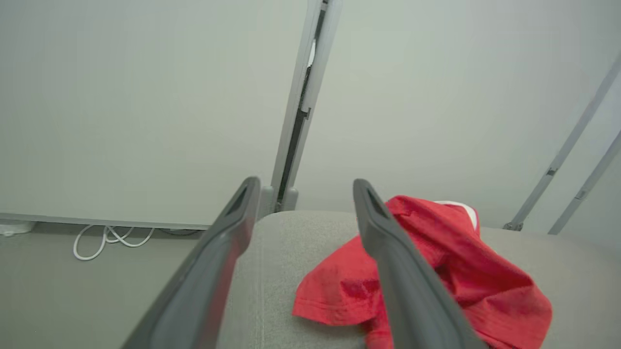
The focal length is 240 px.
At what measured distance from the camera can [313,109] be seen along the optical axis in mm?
655

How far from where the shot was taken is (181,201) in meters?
0.692

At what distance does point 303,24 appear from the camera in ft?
1.828

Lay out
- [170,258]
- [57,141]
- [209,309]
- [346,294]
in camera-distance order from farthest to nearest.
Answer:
[170,258], [57,141], [346,294], [209,309]

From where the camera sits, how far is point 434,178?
0.870 meters

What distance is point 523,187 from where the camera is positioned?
1.012 metres

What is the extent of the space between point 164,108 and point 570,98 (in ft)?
4.466

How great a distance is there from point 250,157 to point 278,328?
0.495 metres

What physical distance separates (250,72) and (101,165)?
0.452 metres

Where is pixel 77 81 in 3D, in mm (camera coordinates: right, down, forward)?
(-513, -205, 502)

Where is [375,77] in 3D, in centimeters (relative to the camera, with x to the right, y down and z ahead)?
(18.3, -26.3, 64.9)

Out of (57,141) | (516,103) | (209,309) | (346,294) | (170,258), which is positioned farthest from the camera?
(516,103)

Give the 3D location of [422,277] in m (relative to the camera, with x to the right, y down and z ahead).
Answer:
(0.031, 0.028, 0.063)

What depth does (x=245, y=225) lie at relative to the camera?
0.083 m

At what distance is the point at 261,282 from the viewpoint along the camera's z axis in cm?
31.3

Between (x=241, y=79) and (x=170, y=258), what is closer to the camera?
(x=241, y=79)

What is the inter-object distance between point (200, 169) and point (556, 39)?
1.171 m

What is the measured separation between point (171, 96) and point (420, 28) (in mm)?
654

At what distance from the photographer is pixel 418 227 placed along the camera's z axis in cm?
24.6

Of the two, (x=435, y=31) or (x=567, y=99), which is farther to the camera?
(x=567, y=99)

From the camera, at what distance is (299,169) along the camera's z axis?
0.735 m

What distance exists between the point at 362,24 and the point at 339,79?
0.139m
